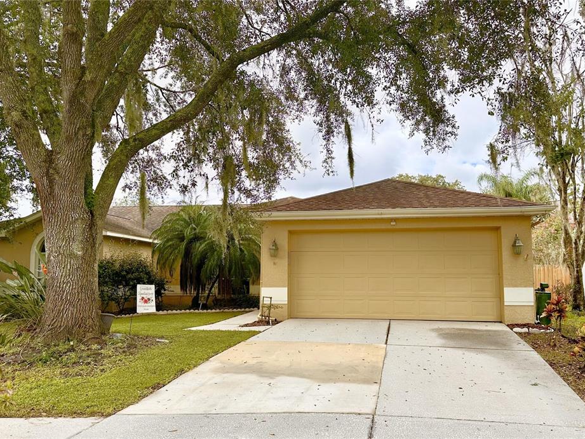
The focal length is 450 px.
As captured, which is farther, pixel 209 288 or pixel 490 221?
pixel 209 288

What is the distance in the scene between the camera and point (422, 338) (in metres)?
8.16

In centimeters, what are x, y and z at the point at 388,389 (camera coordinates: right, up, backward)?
(112, -198, -518)

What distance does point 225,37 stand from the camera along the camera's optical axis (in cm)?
879

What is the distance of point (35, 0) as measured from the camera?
25.0ft

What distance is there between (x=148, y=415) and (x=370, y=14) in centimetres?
694

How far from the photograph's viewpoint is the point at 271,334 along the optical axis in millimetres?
8873

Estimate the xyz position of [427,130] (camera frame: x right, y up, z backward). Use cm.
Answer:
(268, 177, -881)

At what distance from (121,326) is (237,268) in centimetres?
442

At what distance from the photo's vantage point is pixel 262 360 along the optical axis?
22.1 feet

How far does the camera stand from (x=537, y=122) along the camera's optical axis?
7.45 metres

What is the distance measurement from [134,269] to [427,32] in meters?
10.9

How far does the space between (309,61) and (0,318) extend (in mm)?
7175

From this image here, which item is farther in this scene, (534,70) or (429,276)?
(429,276)

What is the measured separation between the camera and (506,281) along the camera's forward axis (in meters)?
9.71

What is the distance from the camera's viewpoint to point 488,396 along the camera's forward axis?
4885 mm

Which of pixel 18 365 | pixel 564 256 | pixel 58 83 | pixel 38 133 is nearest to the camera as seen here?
pixel 18 365

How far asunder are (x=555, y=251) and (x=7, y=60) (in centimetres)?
2291

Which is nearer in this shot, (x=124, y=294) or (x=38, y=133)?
(x=38, y=133)

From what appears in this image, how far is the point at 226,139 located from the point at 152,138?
2461 mm

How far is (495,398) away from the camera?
4791 mm

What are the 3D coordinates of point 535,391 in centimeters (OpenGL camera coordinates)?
(278, -197, -504)

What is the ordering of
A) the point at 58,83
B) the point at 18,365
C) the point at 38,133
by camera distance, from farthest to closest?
the point at 58,83 > the point at 38,133 > the point at 18,365
